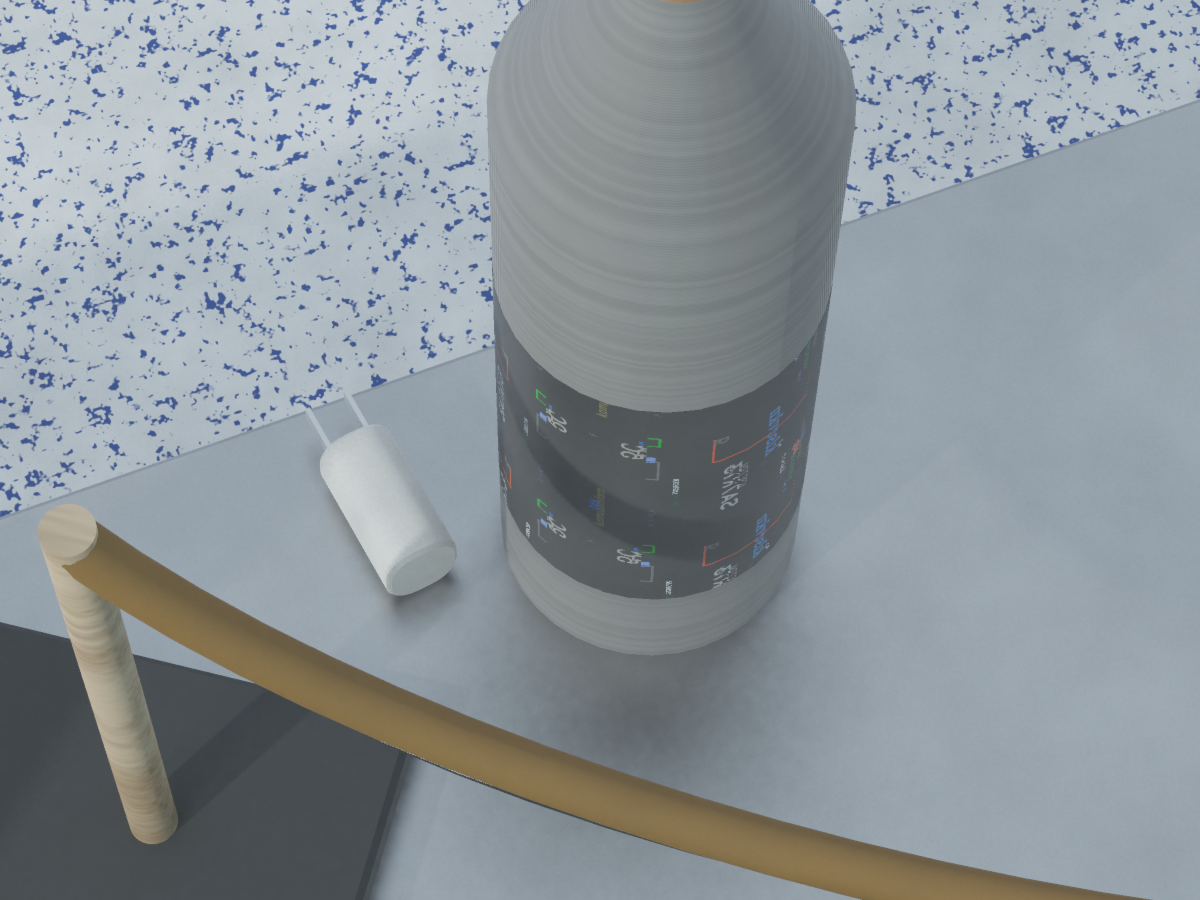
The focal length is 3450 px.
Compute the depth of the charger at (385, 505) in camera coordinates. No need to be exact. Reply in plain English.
It's 39 in away.
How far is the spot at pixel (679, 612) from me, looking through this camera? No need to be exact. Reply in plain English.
The spot at pixel (679, 612) sits about 39 in away.
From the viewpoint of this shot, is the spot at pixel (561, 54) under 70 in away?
Yes
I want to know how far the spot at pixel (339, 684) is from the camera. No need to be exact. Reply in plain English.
33 in from the camera.
